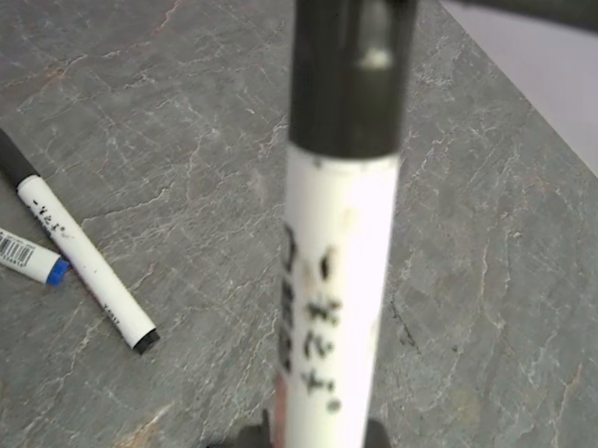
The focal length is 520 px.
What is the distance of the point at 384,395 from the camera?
1.063ft

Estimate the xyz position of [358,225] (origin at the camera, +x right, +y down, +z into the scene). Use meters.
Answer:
(0.006, 0.000, 0.056)

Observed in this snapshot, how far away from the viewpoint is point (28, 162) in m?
0.278

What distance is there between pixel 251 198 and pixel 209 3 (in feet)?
0.577

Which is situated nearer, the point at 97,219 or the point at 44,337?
the point at 44,337

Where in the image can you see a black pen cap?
(348, 62)

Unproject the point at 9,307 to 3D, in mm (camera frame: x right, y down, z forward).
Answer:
(-137, 35, 255)

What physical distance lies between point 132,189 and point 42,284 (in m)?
0.072

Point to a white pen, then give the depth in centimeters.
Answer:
(337,280), 5.9 centimeters

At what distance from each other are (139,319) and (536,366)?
0.282 m

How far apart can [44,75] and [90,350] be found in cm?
16.5

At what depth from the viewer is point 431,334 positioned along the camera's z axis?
36.2 cm

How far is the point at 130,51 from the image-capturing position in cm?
35.9

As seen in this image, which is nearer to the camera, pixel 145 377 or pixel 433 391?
pixel 145 377

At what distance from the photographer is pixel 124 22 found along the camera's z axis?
36.8 cm

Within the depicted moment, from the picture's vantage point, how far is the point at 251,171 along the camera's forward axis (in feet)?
1.174

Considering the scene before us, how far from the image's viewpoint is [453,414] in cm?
34.1

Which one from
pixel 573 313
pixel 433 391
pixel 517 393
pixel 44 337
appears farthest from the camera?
pixel 573 313

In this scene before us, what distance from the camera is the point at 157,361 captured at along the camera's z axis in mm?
275
